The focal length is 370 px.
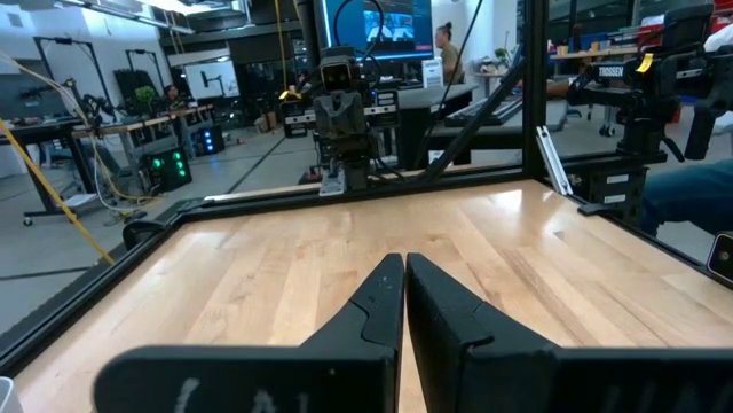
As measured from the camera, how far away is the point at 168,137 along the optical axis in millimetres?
4829

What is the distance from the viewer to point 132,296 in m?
0.492

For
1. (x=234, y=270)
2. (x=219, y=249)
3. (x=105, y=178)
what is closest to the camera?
(x=234, y=270)

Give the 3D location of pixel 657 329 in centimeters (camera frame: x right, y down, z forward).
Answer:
(25.7, 10.6, 32.7)

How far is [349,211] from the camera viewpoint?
0.708 m

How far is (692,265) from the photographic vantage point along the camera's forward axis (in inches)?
16.19

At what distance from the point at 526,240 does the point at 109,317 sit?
1.804ft

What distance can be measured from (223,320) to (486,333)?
414mm

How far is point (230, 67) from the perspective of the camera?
5354mm

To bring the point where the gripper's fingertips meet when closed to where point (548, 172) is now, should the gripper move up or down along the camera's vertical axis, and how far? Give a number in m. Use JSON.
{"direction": "up", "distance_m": 0.095}

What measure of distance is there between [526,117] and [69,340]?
0.801m

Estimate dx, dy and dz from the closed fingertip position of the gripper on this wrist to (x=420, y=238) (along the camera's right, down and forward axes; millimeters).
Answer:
(68, 23, 452)

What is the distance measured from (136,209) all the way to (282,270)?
3916mm

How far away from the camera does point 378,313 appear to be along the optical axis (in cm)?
6.9

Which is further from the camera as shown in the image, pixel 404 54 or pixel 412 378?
pixel 404 54

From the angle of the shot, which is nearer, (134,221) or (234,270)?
(234,270)

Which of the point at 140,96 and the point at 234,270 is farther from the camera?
the point at 140,96

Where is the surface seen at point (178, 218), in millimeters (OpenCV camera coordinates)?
(-377, 16, 727)

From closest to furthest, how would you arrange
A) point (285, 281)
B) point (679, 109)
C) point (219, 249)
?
point (285, 281) < point (219, 249) < point (679, 109)

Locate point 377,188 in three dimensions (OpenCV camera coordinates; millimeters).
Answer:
(16, -44, 763)

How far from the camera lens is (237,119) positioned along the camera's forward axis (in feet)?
18.982

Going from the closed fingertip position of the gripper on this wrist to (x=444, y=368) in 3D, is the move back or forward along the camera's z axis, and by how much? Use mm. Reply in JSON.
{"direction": "back", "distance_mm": 43}

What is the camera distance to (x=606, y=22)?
491.2 centimetres

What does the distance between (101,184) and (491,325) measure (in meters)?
4.902

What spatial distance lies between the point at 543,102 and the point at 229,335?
2.220 ft

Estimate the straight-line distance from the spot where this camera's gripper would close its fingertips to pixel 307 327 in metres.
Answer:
0.309

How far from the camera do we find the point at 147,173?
4.296m
